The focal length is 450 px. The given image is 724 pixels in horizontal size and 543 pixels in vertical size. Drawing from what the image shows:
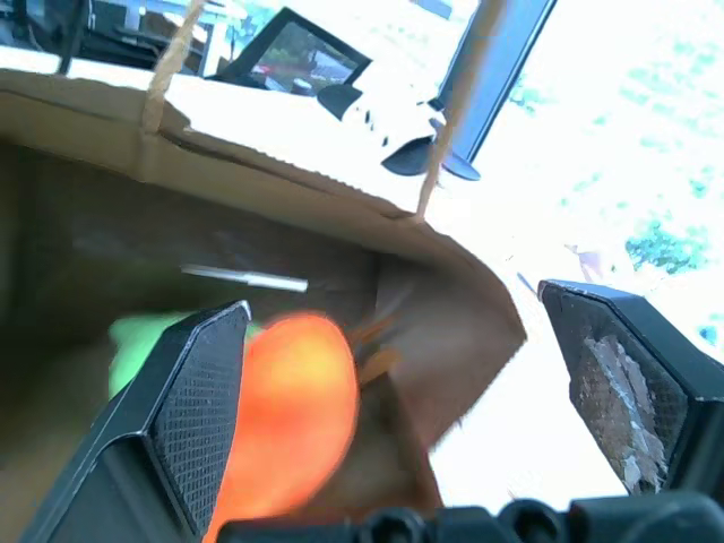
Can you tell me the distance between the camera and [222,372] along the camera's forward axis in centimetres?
8.7

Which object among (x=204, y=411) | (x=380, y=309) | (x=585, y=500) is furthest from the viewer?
(x=380, y=309)

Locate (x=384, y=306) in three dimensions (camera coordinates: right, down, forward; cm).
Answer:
(1.5, 1.8, 24.7)

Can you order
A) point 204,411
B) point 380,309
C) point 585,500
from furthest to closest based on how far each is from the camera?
point 380,309
point 204,411
point 585,500

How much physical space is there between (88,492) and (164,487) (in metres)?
0.011

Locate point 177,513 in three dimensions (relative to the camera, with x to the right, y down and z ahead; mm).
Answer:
(-27, 35, 66)

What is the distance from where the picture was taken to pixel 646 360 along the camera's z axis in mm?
67

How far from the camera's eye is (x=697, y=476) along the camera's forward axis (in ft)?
0.201

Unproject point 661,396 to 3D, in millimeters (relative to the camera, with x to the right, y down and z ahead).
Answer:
(43, 18, 63)

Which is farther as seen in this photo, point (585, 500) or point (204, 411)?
point (204, 411)

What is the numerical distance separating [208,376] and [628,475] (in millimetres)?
72

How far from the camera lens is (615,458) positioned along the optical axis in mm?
75

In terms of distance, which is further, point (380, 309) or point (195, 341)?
point (380, 309)

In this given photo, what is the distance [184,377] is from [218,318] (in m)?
0.021

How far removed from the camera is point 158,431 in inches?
2.40

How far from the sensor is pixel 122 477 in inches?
2.27

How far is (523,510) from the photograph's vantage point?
0.184 feet

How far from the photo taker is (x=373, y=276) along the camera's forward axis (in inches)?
10.05

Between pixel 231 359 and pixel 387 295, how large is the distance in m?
0.160

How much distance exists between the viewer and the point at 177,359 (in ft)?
0.232

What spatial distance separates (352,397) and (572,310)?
103 millimetres

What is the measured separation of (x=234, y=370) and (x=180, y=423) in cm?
2.9

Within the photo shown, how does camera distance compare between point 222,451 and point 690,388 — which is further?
point 222,451
